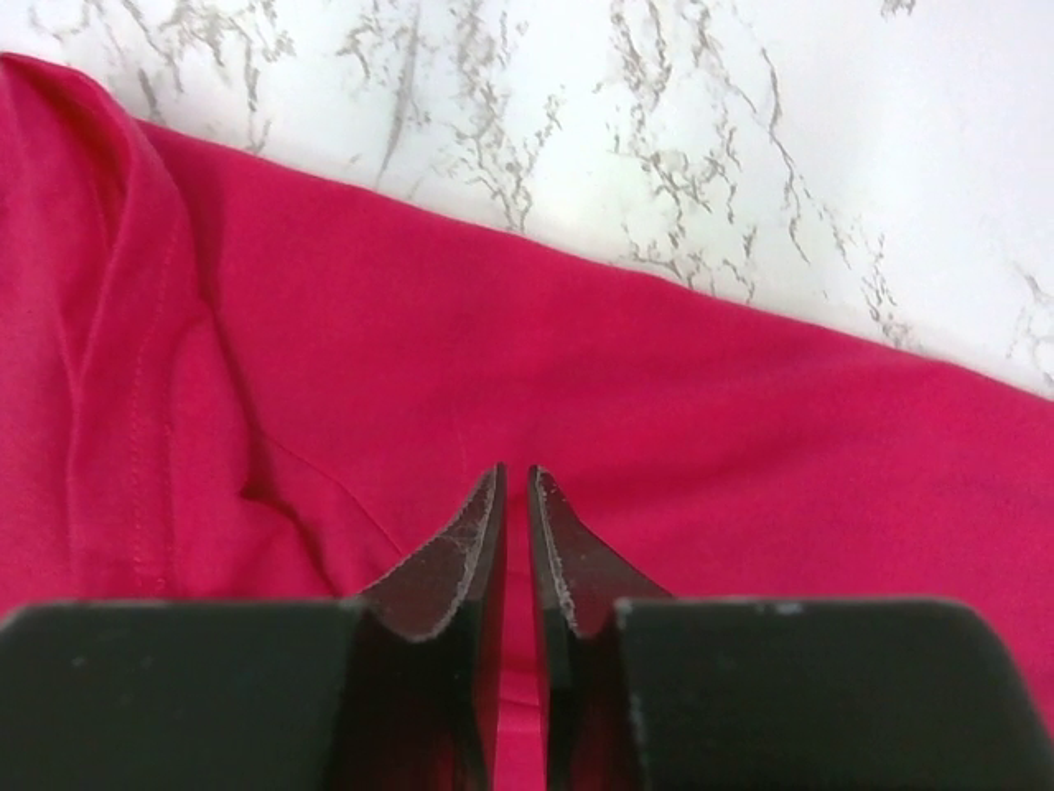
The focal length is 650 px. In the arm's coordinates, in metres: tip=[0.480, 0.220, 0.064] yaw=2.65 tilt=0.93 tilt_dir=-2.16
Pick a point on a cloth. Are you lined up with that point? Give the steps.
Cloth: pixel (741, 447)
Going straight down, the gripper lands at: (515, 486)
Gap right in the image ≈ 0.075 m
Gap up in the image ≈ 0.008 m
Image right, in the arm's axes = (cos(yaw), sin(yaw)) = (cos(2.65), sin(2.65)) = (-0.882, 0.472)
Image up, in the arm's axes = (-sin(yaw), cos(yaw)) = (-0.472, -0.882)
Move = gap right * image right + gap up * image up = 0.075 * (-0.882, 0.472) + 0.008 * (-0.472, -0.882) = (-0.070, 0.028) m
Target = tip + move = (0.480, 0.220) + (-0.070, 0.028) = (0.410, 0.248) m
Distance to move = sqrt((-0.070)^2 + 0.028^2) = 0.075 m
Lined up (within 0.02 m)? 0.075 >= 0.02, so no
